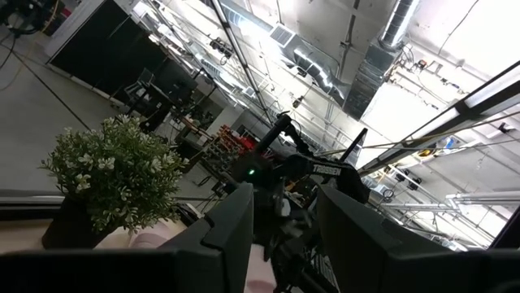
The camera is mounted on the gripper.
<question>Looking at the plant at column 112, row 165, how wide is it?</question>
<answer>6 inches</answer>
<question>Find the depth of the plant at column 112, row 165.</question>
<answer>13 inches</answer>
